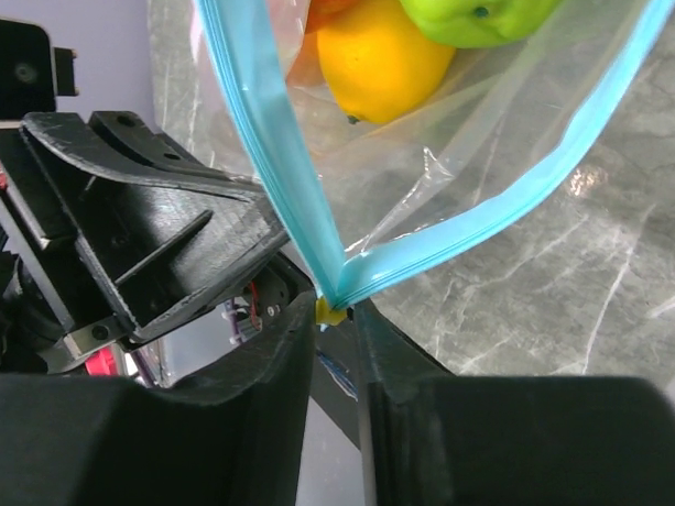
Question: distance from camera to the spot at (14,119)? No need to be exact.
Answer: roughly 20 centimeters

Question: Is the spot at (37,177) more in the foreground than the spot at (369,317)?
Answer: nope

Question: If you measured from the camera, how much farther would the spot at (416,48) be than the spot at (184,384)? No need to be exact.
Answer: roughly 11 centimeters

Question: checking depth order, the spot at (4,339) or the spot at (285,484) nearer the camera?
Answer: the spot at (285,484)

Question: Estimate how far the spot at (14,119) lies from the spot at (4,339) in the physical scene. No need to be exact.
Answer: roughly 11 centimeters

